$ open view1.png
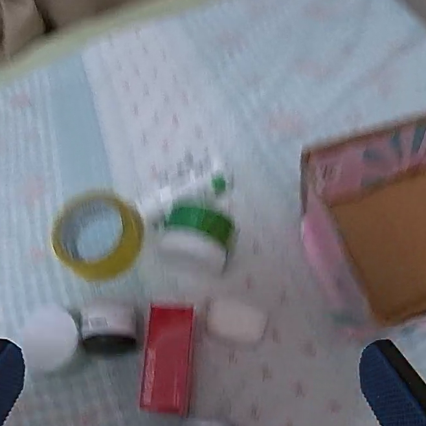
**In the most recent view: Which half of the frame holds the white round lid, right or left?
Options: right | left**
left

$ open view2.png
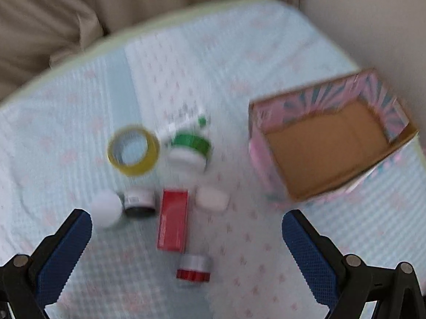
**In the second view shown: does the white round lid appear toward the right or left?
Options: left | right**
left

